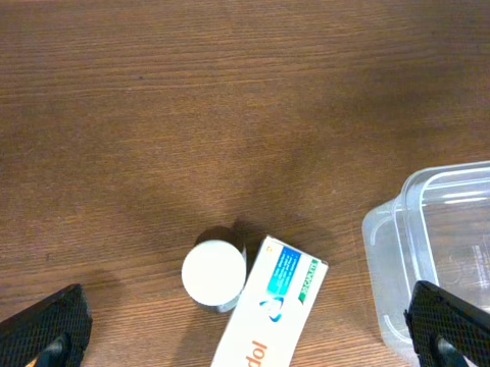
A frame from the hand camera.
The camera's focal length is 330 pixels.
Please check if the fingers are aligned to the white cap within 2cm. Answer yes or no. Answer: No.
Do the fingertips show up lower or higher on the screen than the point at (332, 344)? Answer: Higher.
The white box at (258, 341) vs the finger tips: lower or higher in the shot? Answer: Lower.
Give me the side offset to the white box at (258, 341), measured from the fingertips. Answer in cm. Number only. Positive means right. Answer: +0.5
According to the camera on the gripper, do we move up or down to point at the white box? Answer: down
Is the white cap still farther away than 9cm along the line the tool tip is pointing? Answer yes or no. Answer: No.
